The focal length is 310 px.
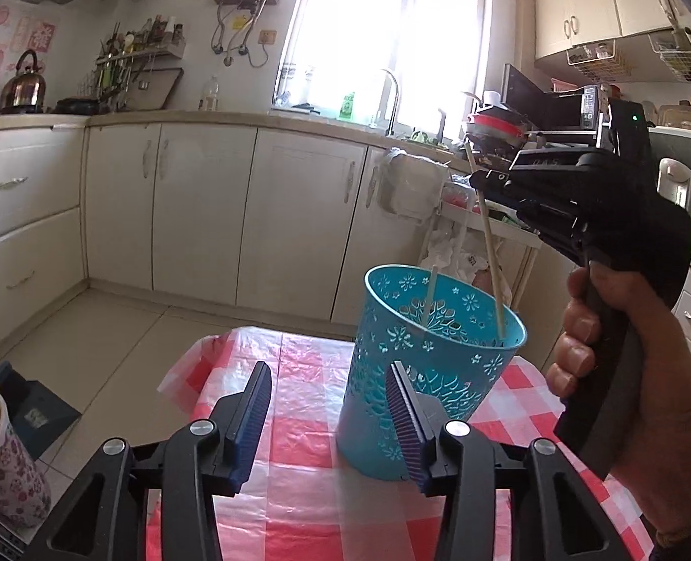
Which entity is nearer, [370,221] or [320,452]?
[320,452]

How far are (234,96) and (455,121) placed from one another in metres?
1.19

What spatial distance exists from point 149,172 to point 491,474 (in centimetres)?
122.0

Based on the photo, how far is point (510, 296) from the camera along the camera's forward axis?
0.97 metres

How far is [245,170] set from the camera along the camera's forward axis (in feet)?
3.14

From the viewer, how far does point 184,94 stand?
4.009 ft

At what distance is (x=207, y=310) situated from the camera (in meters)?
1.15

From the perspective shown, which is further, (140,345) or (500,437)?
(140,345)

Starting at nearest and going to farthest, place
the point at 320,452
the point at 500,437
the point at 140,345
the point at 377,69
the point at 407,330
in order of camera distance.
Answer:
the point at 407,330, the point at 320,452, the point at 500,437, the point at 140,345, the point at 377,69

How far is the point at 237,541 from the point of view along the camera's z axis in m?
0.14

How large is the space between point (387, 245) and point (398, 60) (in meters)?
1.14

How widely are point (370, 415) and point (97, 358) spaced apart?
3.247 ft

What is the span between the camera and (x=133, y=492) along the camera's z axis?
48mm

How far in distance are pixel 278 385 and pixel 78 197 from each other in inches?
49.34

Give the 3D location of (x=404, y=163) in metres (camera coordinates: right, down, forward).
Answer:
(0.179, -0.350, 0.860)

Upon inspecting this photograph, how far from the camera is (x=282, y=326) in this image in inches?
47.24

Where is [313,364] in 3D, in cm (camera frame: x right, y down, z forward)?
(-3.8, 10.2, 36.1)

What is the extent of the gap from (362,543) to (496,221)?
2.752 ft

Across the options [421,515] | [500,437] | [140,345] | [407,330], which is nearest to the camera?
[407,330]

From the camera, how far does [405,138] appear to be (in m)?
1.12

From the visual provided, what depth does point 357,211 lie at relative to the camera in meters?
1.04

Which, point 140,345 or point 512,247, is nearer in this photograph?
point 140,345

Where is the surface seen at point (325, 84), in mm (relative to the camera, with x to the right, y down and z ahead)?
(-90, -1035, 1380)
